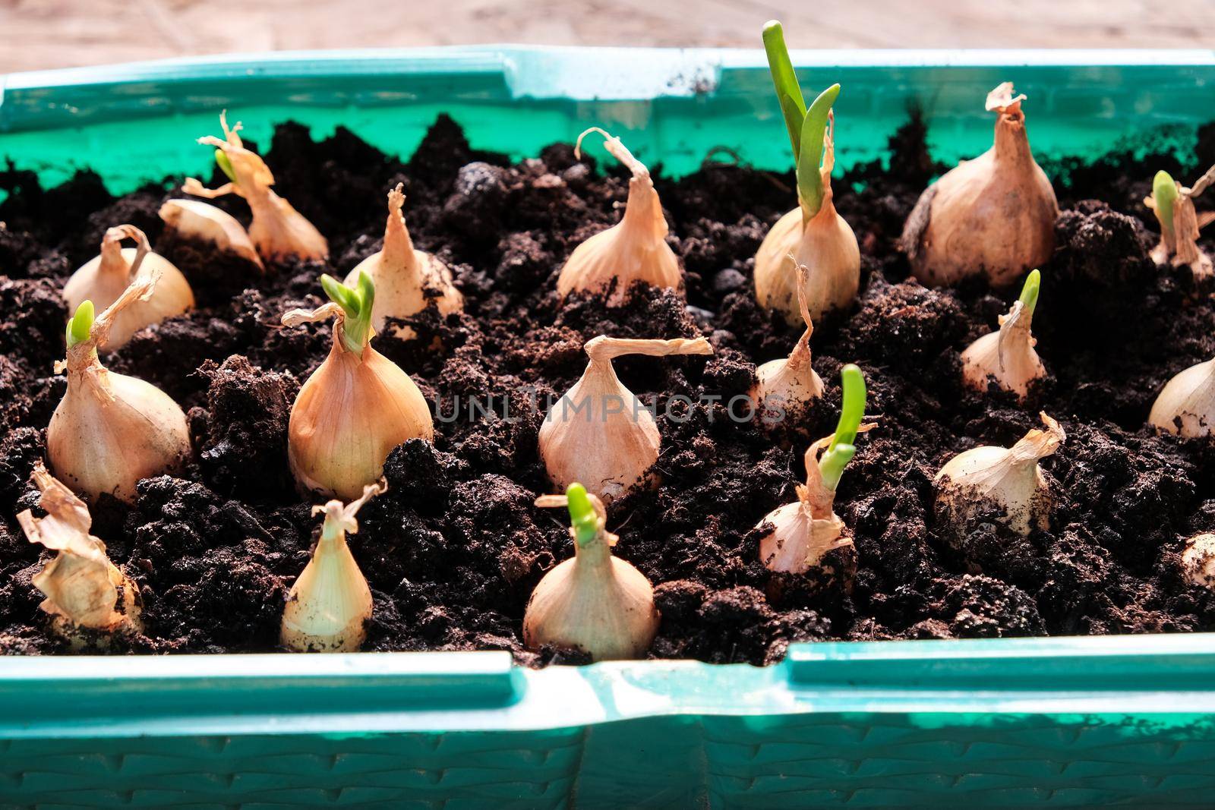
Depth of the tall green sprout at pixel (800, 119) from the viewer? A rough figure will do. 42 cm
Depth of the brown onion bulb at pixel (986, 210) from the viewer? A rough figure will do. 45 cm
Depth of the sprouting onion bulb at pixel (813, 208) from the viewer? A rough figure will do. 42 cm
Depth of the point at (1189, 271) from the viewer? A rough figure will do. 45 cm
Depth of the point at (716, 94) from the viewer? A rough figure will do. 51 cm
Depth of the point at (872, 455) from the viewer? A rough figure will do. 40 cm
